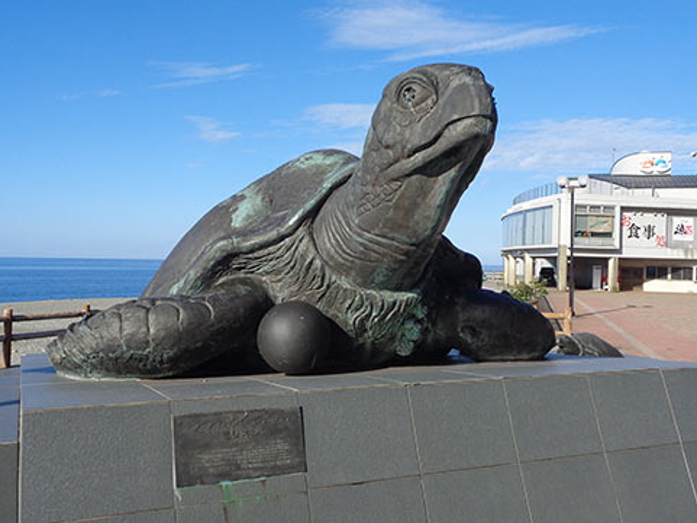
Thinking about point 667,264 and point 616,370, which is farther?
point 667,264

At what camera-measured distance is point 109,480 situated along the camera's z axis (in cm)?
262

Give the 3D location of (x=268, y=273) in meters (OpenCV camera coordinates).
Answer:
(-0.47, 0.07, 3.89)

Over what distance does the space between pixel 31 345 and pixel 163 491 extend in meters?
14.8

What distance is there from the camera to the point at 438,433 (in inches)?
127

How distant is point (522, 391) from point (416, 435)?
0.70m

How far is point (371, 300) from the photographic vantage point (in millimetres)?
3725

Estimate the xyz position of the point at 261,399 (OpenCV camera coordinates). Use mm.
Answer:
(-391, 618, 2944)

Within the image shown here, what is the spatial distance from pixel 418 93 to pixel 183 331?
169 centimetres

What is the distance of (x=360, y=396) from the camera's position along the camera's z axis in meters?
3.14

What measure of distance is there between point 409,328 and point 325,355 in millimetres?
589

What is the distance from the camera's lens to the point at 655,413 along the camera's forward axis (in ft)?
12.7

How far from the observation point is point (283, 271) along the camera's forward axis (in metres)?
3.84

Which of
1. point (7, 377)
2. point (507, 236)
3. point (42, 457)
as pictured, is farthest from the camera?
point (507, 236)

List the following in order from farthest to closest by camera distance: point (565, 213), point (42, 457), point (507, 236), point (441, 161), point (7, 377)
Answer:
point (507, 236)
point (565, 213)
point (7, 377)
point (441, 161)
point (42, 457)

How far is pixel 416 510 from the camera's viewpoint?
3.03 metres

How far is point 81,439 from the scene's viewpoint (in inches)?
104

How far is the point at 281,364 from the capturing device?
11.6ft

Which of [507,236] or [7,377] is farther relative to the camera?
[507,236]

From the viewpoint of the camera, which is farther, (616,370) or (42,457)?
(616,370)

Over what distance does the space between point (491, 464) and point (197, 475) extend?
4.76 feet

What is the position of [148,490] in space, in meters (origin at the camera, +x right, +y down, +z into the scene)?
(-0.81, 0.93, 2.65)

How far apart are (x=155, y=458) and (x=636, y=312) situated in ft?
78.8
